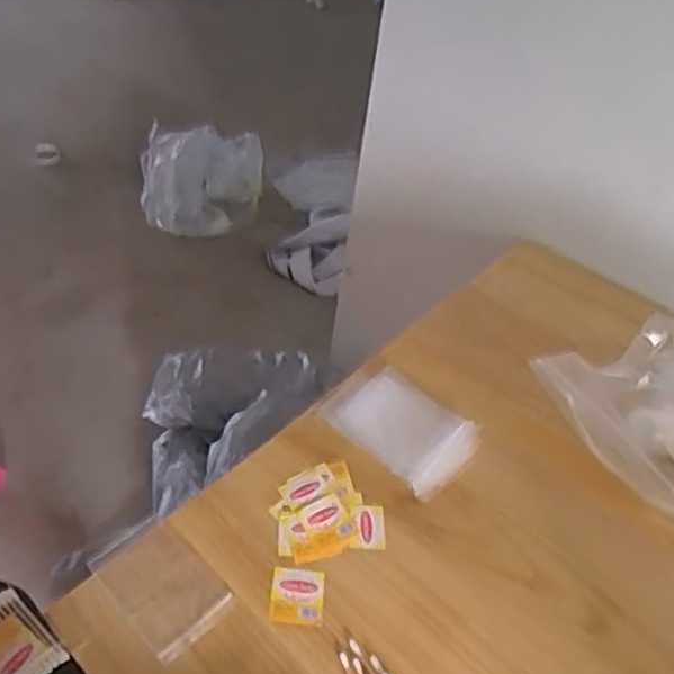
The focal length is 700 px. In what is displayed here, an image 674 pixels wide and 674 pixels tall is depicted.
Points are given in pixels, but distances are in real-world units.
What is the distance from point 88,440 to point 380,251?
0.60m

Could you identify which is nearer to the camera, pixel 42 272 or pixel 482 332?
pixel 482 332

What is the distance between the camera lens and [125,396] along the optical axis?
1.26 metres

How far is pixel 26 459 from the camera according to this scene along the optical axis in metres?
1.17

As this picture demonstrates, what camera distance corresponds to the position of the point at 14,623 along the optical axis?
0.48m

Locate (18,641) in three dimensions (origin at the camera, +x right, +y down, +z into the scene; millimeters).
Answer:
(-227, 217, 477)

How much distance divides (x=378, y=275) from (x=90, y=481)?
61.3 centimetres

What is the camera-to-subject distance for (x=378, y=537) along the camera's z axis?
0.57m

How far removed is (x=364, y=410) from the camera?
0.65m

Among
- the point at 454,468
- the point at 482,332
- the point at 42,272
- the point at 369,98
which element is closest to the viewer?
the point at 454,468

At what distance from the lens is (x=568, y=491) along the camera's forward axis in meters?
0.63

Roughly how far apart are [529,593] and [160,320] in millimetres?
1155

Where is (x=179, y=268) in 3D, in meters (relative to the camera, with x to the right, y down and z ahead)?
(-0.373, -0.162, 1.614)

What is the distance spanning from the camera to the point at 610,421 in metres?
0.63

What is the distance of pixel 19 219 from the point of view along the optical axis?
5.225 ft

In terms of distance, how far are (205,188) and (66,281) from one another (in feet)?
1.33

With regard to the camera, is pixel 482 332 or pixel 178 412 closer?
pixel 482 332

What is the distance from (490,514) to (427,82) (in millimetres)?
557

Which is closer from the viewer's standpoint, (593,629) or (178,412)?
(593,629)

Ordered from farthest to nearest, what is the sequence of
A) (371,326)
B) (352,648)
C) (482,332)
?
(371,326)
(482,332)
(352,648)

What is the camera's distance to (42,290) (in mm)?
1485

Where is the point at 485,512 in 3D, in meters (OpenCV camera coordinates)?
(0.121, 0.146, 0.595)
